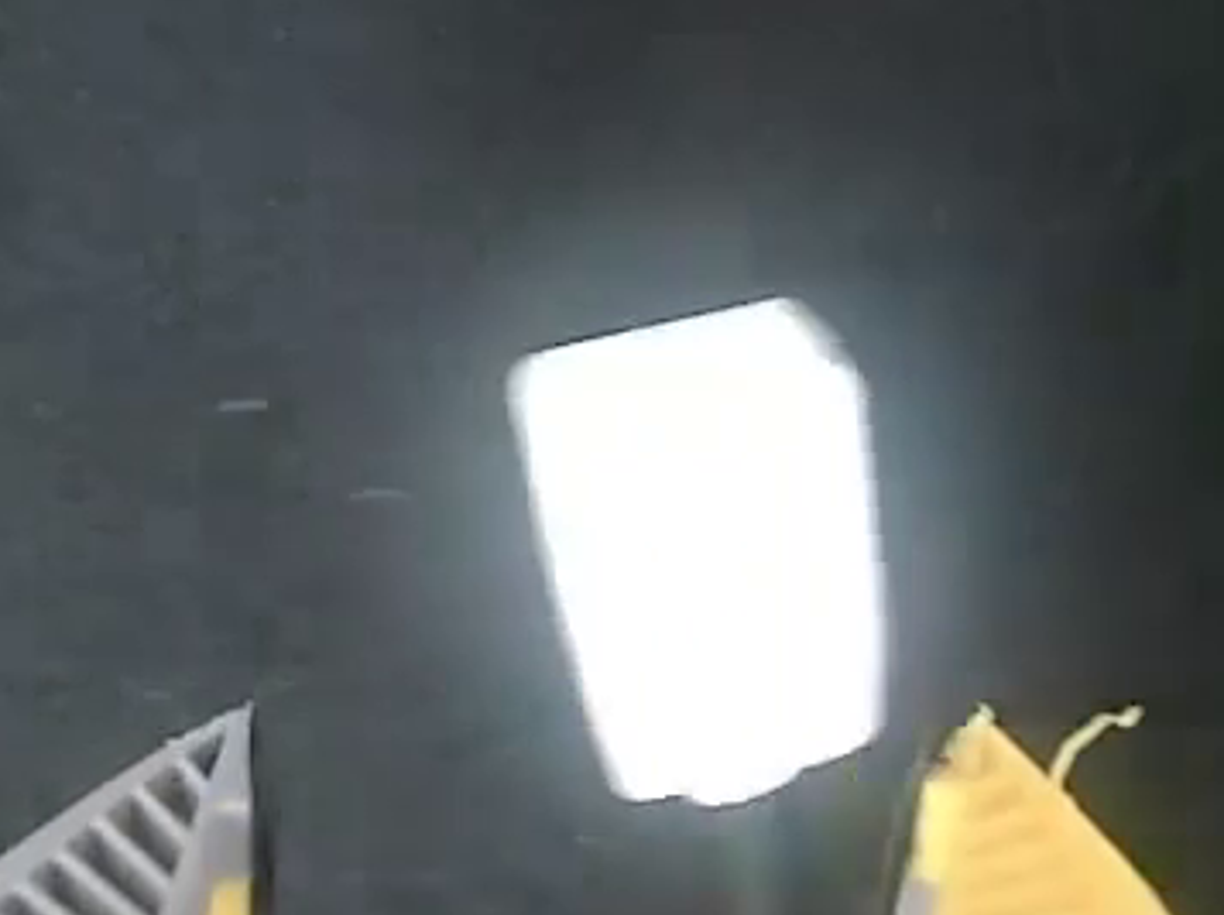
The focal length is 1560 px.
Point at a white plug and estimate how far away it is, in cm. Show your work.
Pixel: (697, 546)
Edges: (550, 596), (879, 524)
Span in the image = √((879 - 550)² + (596 - 524)²) = 337 px
Physical span ≈ 3.7 cm
Depth = focal length · physical span / span in the image = 1560 · 3.7 / 337 = 17.1 cm
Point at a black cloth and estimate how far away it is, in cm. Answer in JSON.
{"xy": [66, 83], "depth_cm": 14.5}
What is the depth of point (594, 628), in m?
0.176
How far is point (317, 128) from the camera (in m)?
0.148
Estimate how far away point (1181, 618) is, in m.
0.181
